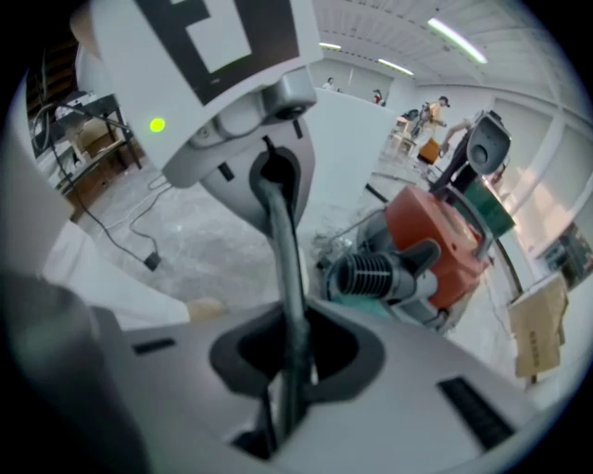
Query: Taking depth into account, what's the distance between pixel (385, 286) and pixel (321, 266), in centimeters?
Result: 41.9cm
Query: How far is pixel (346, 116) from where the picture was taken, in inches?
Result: 18.8in
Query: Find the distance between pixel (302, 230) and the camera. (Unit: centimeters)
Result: 67.9cm
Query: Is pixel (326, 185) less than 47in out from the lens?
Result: yep
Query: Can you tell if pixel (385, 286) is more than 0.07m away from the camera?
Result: yep
